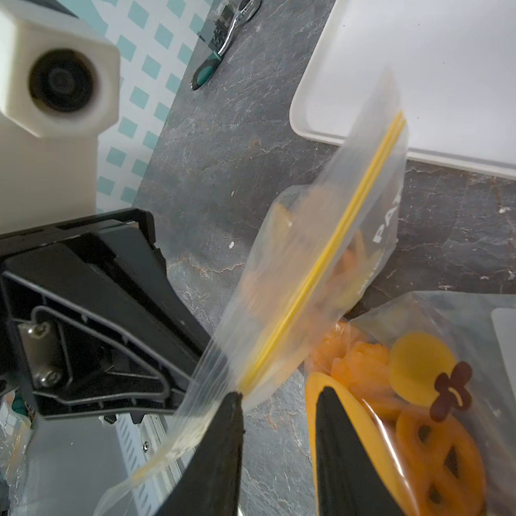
How far from the tips of my gripper is the cookies near [434, 450]? A rough figure will do. Answer in a sentence.
Measured at the fingertips, my distance to the cookies near [434, 450] is 3 inches.
